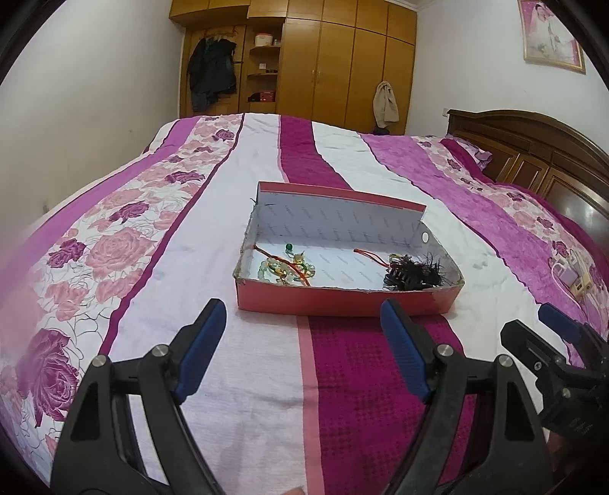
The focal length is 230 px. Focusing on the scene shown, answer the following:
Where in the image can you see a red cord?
[300, 273]

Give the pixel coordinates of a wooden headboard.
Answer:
(533, 152)

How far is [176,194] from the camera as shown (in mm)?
438

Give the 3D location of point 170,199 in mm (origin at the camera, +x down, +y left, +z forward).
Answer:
(-87, 261, 414)

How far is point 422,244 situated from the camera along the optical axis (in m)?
0.35

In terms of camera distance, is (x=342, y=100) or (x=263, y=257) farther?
(x=342, y=100)

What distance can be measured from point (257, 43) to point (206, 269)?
9.680 feet

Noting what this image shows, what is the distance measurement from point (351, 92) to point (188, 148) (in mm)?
2123

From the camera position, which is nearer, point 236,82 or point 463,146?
point 463,146

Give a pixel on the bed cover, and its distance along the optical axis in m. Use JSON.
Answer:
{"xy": [171, 266], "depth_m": 0.270}

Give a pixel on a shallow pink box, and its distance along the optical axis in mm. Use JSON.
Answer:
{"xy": [342, 302], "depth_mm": 222}

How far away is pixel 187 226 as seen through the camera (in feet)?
1.14

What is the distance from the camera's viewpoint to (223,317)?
9.9 centimetres

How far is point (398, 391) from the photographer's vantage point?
0.539ft

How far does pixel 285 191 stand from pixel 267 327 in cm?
18.9

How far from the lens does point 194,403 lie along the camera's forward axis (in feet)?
0.46

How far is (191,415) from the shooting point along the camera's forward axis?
13.0 centimetres

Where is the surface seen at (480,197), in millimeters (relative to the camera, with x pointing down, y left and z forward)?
(-191, -760, 758)

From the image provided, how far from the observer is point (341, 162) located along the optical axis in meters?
0.86

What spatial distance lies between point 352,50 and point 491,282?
2.71 metres

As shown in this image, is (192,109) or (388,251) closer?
(388,251)
